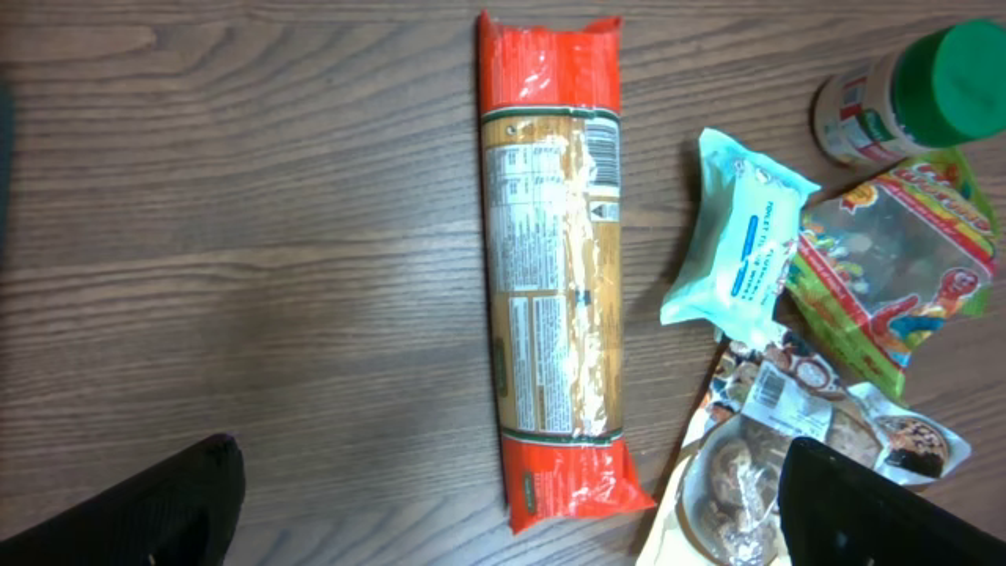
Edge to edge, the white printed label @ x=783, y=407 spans 3.2 centimetres.
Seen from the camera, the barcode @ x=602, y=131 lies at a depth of 28.8 centimetres.
